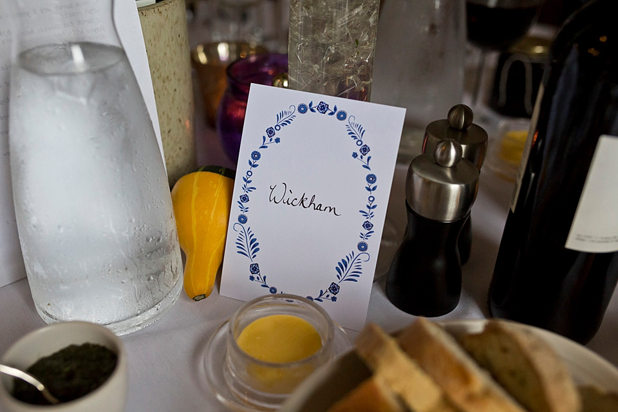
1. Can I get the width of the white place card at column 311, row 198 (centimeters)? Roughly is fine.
The white place card at column 311, row 198: about 10 centimeters.
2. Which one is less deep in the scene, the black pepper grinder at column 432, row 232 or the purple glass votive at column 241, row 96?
That would be the black pepper grinder.
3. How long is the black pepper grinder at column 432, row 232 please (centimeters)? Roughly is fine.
Probably 11 centimeters.
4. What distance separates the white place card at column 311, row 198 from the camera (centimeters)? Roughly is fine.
Maybe 53 centimeters.
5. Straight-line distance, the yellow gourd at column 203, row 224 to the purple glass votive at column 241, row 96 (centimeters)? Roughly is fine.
Close to 13 centimeters.
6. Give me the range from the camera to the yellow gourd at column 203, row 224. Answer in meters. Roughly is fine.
Depth: 0.55 meters.
